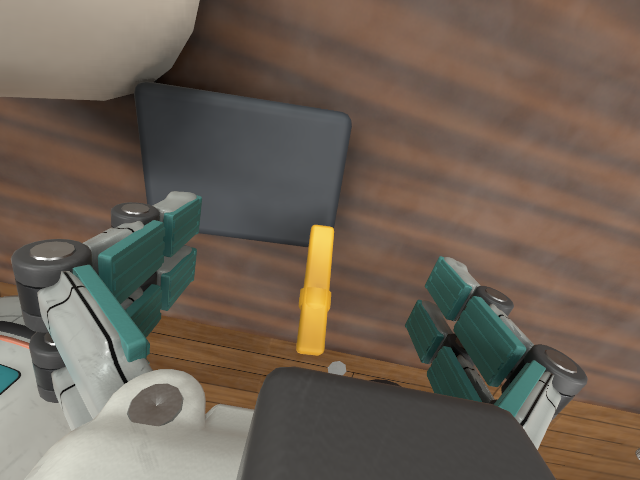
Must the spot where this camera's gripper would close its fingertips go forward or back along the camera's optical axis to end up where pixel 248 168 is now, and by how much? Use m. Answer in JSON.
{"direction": "forward", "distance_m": 0.044}

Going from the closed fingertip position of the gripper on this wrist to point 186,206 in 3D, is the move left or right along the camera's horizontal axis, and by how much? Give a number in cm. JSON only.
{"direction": "left", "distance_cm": 5.3}

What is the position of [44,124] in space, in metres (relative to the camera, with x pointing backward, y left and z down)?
(-0.224, 0.217, -0.091)

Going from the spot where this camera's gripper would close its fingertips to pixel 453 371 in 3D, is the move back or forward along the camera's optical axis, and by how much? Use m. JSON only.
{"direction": "back", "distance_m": 0.033}

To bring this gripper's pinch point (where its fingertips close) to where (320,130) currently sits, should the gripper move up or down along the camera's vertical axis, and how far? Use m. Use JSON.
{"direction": "up", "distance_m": 0.085}

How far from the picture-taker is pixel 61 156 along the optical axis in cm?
23.4

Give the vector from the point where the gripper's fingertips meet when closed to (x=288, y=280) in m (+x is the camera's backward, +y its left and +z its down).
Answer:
(-0.134, 0.028, 0.026)

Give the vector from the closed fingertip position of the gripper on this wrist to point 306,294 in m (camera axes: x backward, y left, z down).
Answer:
(-0.022, 0.005, 0.018)

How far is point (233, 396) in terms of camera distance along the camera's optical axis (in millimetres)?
1510

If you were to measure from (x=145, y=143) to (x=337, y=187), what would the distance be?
0.130m

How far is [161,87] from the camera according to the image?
175mm

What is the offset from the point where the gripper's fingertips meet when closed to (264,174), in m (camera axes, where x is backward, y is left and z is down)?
(-0.045, 0.035, -0.059)

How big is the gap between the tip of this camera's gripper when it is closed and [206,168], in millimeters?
107

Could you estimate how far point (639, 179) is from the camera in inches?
9.40

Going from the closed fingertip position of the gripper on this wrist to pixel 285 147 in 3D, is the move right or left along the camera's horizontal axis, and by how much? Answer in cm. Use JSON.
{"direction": "left", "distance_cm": 2.0}

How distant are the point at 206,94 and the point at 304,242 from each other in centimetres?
11.6

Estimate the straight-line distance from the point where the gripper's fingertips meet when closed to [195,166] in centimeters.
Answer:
11.2

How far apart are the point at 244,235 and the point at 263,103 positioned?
92mm

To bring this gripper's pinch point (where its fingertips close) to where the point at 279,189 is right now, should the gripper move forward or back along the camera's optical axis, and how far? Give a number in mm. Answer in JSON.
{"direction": "forward", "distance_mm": 50}

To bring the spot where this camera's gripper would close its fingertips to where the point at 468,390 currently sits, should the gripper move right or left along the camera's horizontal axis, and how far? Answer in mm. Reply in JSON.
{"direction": "right", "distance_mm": 59}
